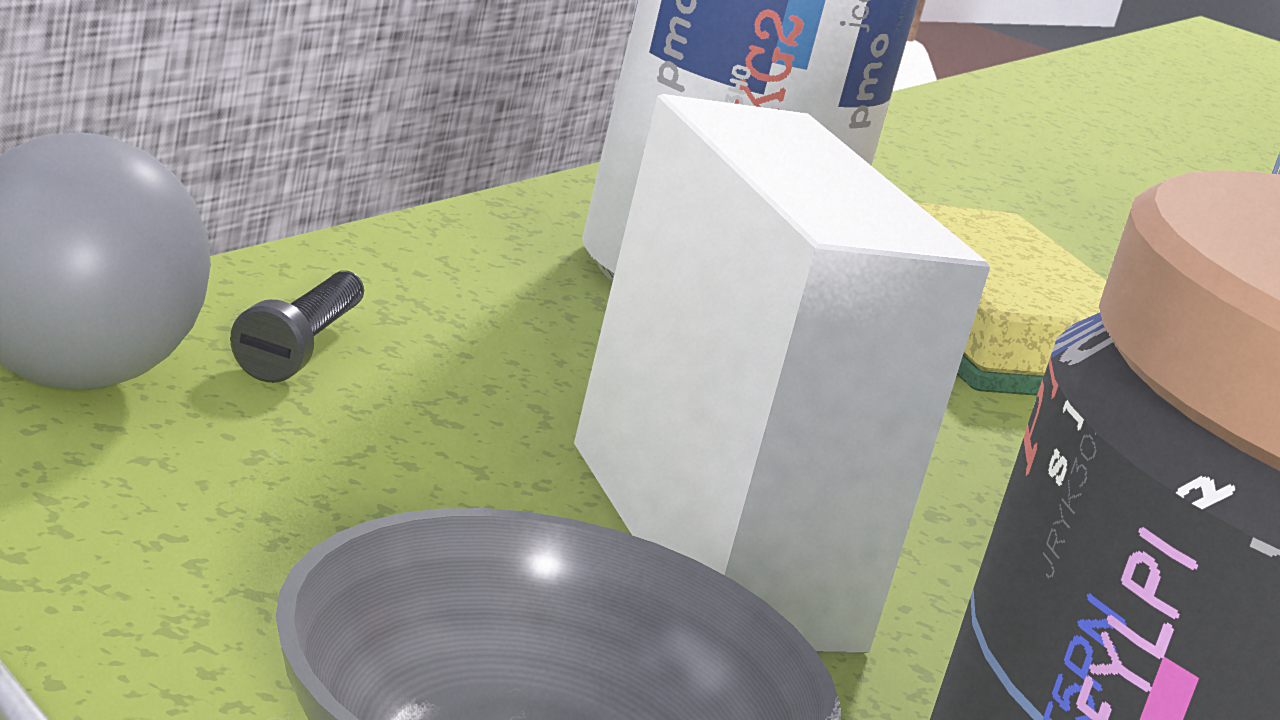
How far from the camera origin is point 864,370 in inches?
15.52

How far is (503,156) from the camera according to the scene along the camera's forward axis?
118.6 cm

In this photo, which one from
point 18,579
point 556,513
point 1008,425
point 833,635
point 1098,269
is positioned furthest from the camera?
point 1098,269

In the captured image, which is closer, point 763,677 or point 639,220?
point 763,677

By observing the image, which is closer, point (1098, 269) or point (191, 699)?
point (191, 699)

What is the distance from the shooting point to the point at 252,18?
94.8 cm

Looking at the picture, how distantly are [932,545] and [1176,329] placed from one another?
0.289 m

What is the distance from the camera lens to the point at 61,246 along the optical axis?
0.421 m

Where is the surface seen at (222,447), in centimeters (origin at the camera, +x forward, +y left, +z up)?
(44.6, 9.2, -1.9)

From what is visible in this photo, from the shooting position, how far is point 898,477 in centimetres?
40.8

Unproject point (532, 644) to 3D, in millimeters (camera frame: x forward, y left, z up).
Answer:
(382, 20, -54)

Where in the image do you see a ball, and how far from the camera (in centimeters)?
(95, 261), 42.3 centimeters

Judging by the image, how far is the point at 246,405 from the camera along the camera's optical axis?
1.534 feet

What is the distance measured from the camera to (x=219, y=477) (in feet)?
1.419

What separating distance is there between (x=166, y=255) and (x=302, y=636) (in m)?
0.123

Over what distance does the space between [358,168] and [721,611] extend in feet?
2.371

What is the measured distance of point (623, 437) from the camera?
0.459 metres

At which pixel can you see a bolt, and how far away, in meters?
[290, 328], 0.474 meters

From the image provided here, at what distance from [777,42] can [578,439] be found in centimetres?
13.5
